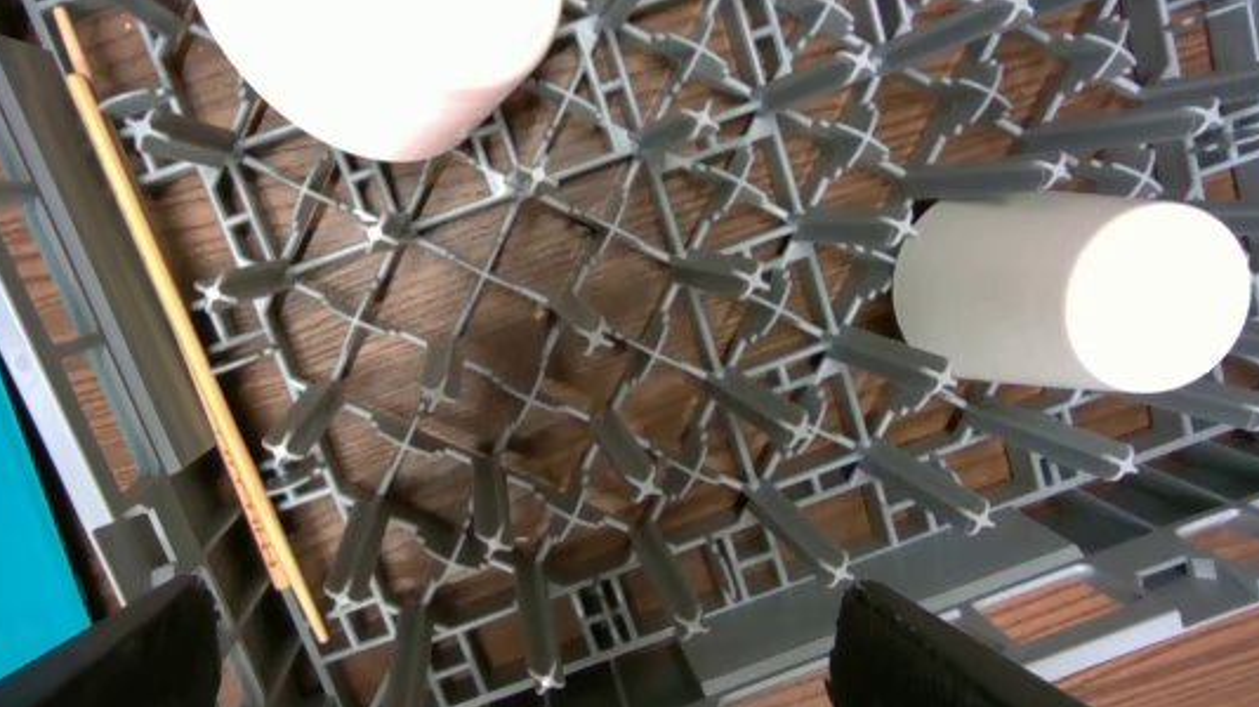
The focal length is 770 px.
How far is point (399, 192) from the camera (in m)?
0.312
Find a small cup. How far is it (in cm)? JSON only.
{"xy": [1071, 295], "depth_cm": 22.4}
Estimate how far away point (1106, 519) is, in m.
0.318
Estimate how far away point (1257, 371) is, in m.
0.313
